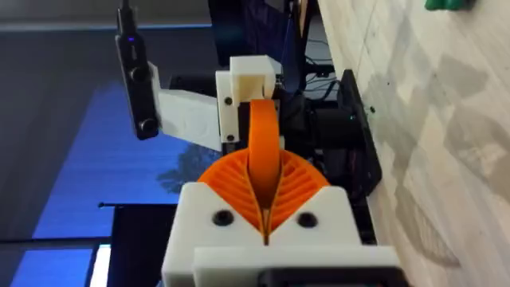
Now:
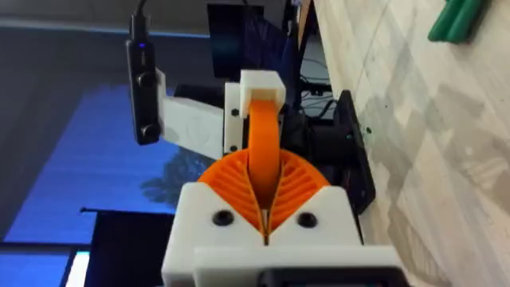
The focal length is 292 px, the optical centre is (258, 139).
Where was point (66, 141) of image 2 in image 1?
[80, 139]
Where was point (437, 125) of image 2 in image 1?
[440, 99]
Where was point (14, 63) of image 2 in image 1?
[24, 66]
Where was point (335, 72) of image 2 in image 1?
[336, 52]
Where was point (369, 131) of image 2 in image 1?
[372, 110]
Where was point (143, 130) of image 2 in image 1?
[141, 125]
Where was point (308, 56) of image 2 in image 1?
[314, 37]
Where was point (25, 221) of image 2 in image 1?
[48, 218]
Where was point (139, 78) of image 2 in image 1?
[131, 73]
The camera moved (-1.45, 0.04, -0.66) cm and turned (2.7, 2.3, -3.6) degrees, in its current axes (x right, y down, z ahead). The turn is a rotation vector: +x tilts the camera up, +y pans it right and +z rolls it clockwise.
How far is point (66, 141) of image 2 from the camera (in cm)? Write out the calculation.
In image 1: (80, 139)
Lens distortion: small
Corrected for the turn = (80, 139) rotated by (-2.7, -2.3, 3.6) degrees = (63, 141)
Disparity in x = 63 - 66 = -3 px, too small to triangulate
Depth ≈ 252.4 cm
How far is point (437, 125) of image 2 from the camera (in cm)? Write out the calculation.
In image 1: (440, 99)
Lens distortion: small
Corrected for the turn = (440, 99) rotated by (-2.7, -2.3, 3.6) degrees = (425, 125)
Disparity in x = 425 - 437 = -12 px
Pixels from centre = 425 - 258 = 167 px
Depth = (focal length × move right - pixels from centre × move ahead) / disparity = (292 × (-1.45) - 167 × (-0.66)) / (-12) = (-423.4 - (-110.22)) / (-12) = -313.18 / (-12) = 26.1 cm
